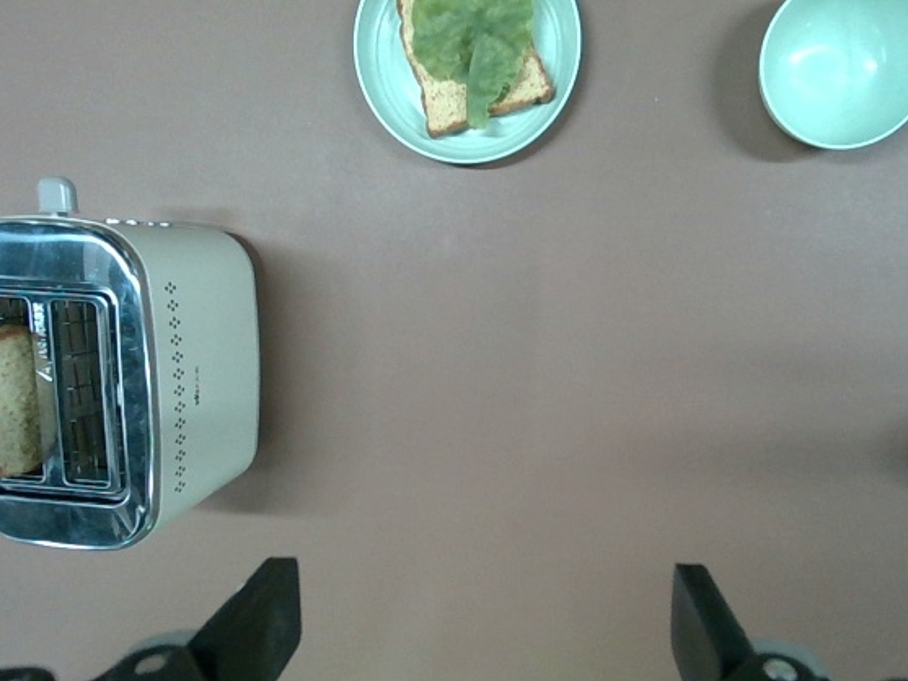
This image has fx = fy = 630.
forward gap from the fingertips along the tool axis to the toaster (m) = 0.296
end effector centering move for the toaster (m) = left 0.277 and up 0.035
